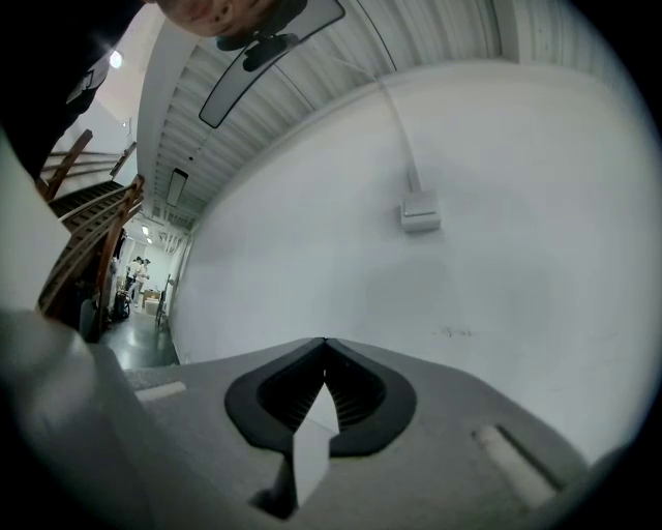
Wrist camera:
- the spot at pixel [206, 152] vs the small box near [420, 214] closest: small box near [420, 214]
